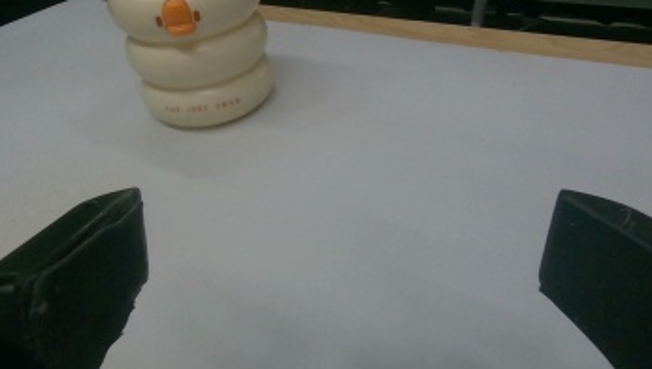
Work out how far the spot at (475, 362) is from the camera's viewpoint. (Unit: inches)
About 6.6 inches.
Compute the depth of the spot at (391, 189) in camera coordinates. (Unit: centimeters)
It's roughly 24.3 centimeters from the lens.
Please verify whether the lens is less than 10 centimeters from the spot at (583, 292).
yes
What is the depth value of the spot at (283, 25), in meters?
Close to 0.441 meters.
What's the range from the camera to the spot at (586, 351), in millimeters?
It's roughly 168 millimeters from the lens.
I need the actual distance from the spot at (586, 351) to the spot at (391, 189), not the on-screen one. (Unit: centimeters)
The distance is about 11.8 centimeters.
